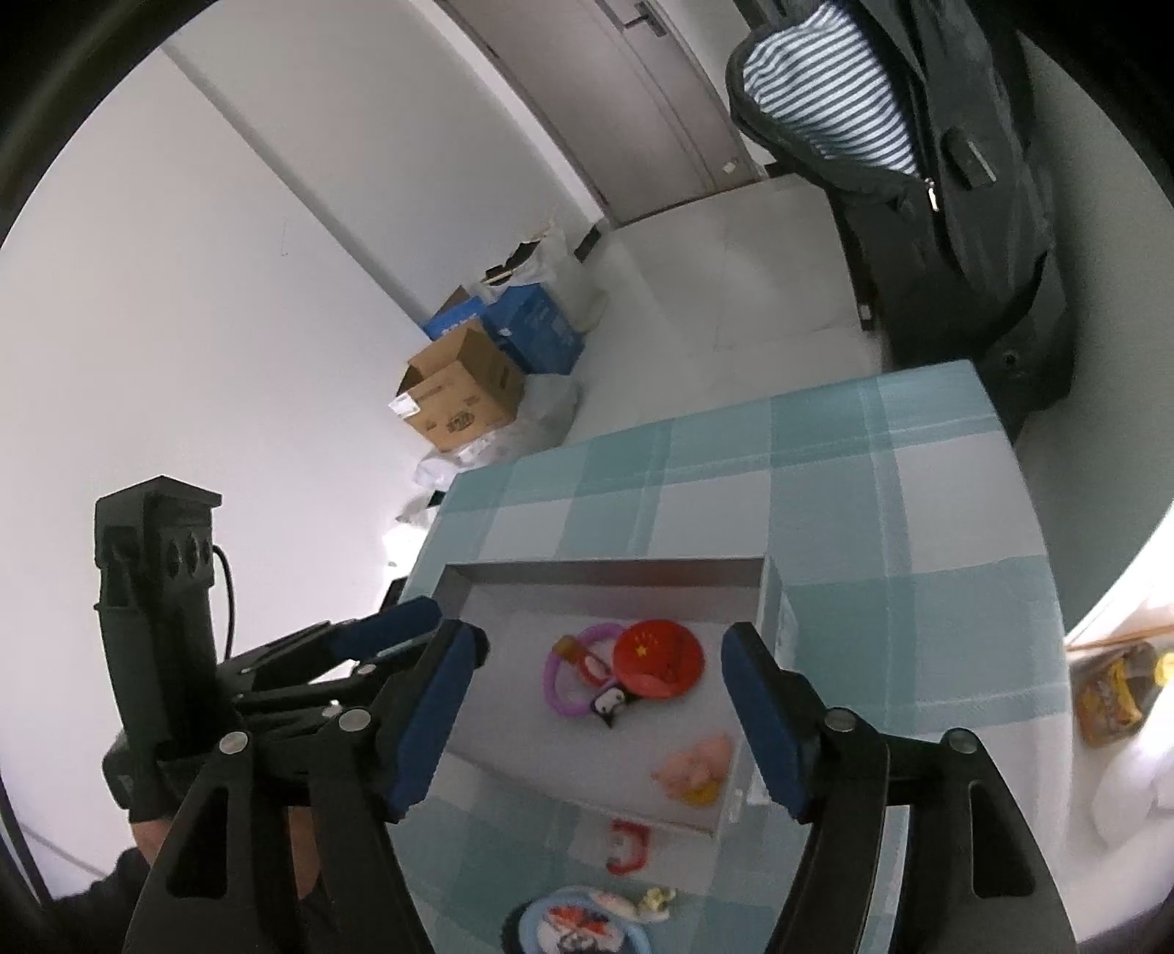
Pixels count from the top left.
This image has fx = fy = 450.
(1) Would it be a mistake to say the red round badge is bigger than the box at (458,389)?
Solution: Yes
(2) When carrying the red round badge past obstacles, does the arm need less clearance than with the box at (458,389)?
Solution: Yes
